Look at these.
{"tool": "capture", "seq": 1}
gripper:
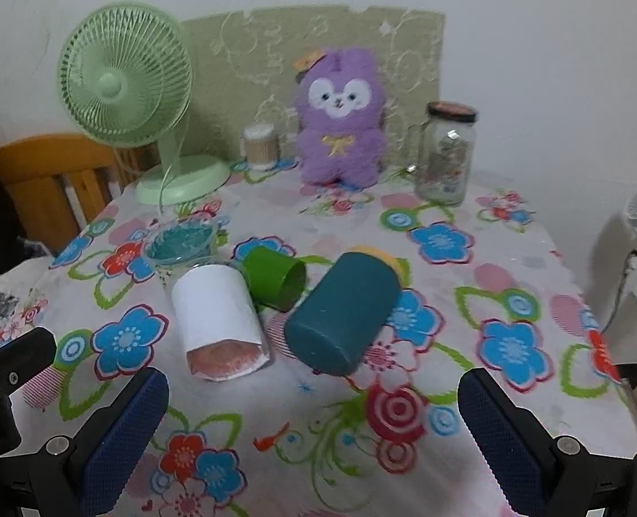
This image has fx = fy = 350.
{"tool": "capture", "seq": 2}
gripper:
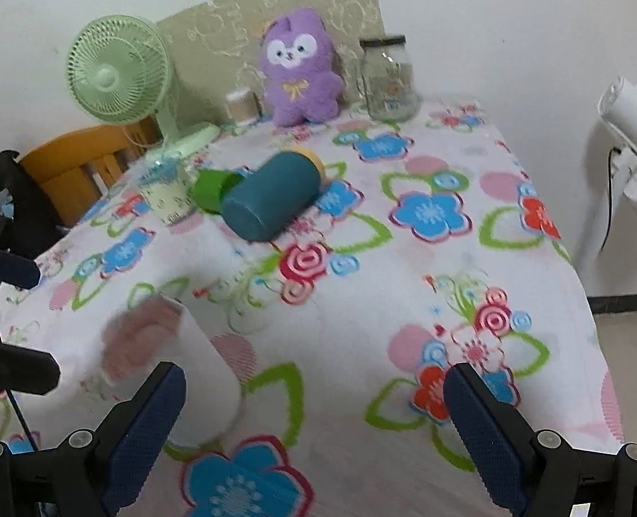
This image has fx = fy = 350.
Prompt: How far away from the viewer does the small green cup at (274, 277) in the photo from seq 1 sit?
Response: 0.30m.

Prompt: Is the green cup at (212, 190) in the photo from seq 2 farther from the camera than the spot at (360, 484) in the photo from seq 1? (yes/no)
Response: Yes.

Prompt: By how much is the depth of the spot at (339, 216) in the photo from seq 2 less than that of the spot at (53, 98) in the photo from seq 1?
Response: 0.20m.

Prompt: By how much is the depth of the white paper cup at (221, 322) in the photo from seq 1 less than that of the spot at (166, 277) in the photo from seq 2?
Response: 0.10m.

